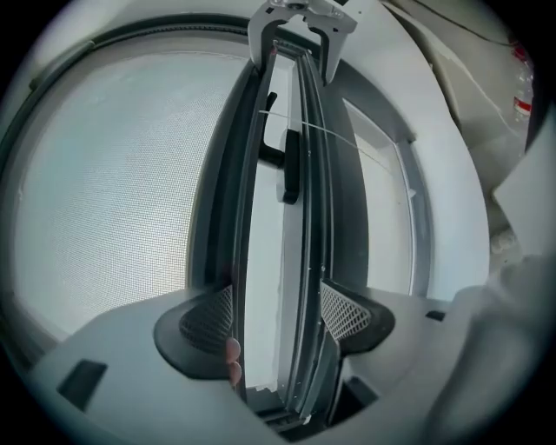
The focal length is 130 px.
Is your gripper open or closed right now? It looks open.
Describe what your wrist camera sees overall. A fisheye view shows a dark-framed panel with a black handle on a pale surface, seen between two gripper fingers with textured pads. A pale, finely patterned panel fills the left side, and a lighter framed section is on the right. At the far right there is some clutter, including something with red on it.
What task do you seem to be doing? I seem to be working on a window or door with a black handle, perhaps to open or close it.
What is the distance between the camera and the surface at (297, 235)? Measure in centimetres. Approximately 15.2 centimeters.
